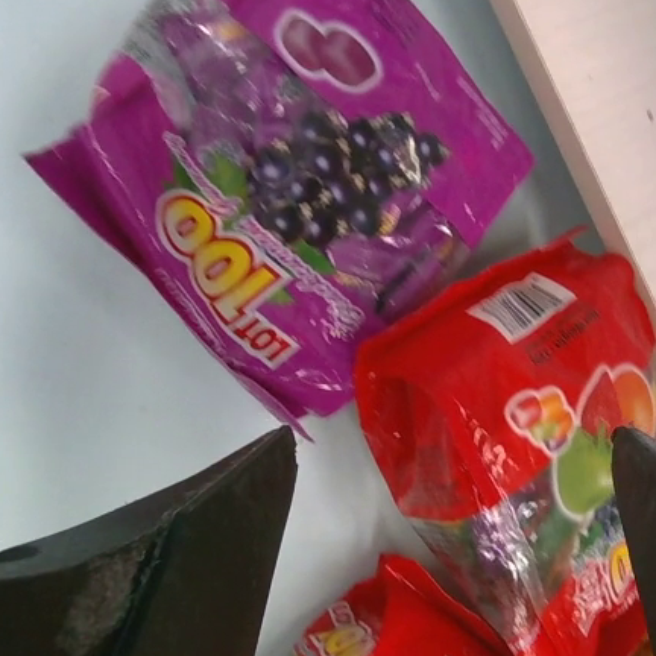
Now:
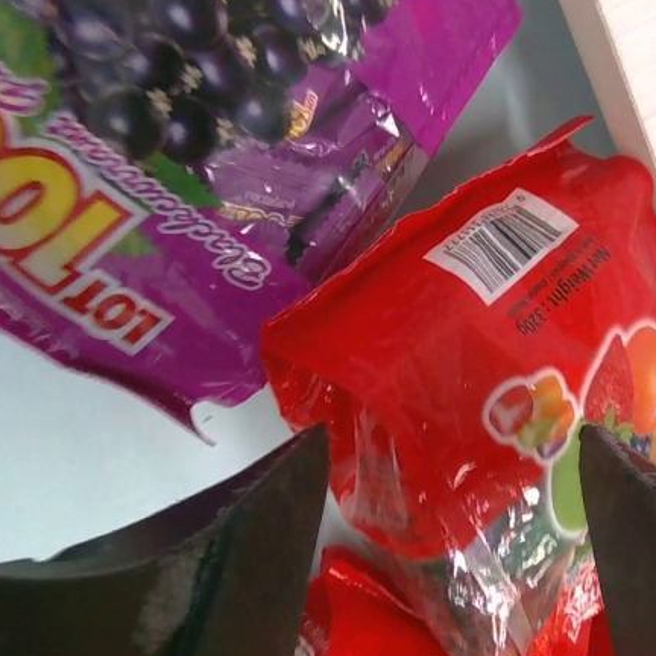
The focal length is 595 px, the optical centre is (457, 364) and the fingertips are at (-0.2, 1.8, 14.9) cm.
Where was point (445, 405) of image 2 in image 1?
[480, 405]
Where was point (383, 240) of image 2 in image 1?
[438, 298]
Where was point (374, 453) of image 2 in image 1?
[428, 441]
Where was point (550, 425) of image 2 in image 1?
[554, 427]
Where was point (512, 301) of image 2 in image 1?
[527, 342]
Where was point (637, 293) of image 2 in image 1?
[620, 345]
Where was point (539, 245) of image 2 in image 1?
[547, 307]
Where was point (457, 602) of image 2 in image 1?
[485, 554]
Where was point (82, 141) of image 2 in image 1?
[257, 232]
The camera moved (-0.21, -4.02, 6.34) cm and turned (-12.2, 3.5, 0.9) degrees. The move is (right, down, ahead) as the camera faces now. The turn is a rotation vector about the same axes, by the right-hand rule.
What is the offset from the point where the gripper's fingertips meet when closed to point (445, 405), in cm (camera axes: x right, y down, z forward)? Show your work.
Match in image 1: (480, 405)
Lens distortion: small
Corrected for the turn = (480, 405) rotated by (12.2, -3.5, -0.9) degrees = (443, 278)
Shift in y = 278 − 405 = -127 px
Pixels from centre = 278 − 364 = -86 px
Depth = (focal length × move down − pixels from centre × move ahead) ÷ shift = (595 × (-4.02) − (-86) × 6.34) ÷ (-127) = (-2391.9 − (-545.24)) ÷ (-127) = -1846.66 ÷ (-127) = 14.5 cm
Right of the camera = (x − centre x) × depth ÷ focal length = (445 − 457) × 14.5 ÷ 595 = -0.3 cm
Down from the camera = (y − centre y) × depth ÷ focal length = (405 − 364) × 14.5 ÷ 595 = 1.0 cm
Offset = (right, down, depth) − fingertips = (-0.3, 1.0, 14.5) − (-0.2, 1.8, 14.9) = (-0.1, -0.8, -0.4) cm
Is that point where the fingertips would close? yes
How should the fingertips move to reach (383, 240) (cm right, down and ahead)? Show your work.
Match in image 1: (438, 298)
Lens distortion: small
Corrected for the turn = (438, 298) rotated by (12.2, -3.5, -0.9) degrees = (397, 165)
Shift in y = 165 − 240 = -75 px
Pixels from centre = 165 − 364 = -199 px
Depth = (focal length × move down − pixels from centre × move ahead) ÷ shift = (595 × (-4.02) − (-199) × 6.34) ÷ (-75) = (-2391.9 − (-1261.66)) ÷ (-75) = -1130.24 ÷ (-75) = 15.1 cm
Right of the camera = (x − centre x) × depth ÷ focal length = (383 − 457) × 15.1 ÷ 595 = -1.9 cm
Down from the camera = (y − centre y) × depth ÷ focal length = (240 − 364) × 15.1 ÷ 595 = -3.1 cm
Offset = (right, down, depth) − fingertips = (-1.9, -3.1, 15.1) − (-0.2, 1.8, 14.9) = (-1.7, -4.9, 0.2) cm
Is that point where the fingertips would close? no
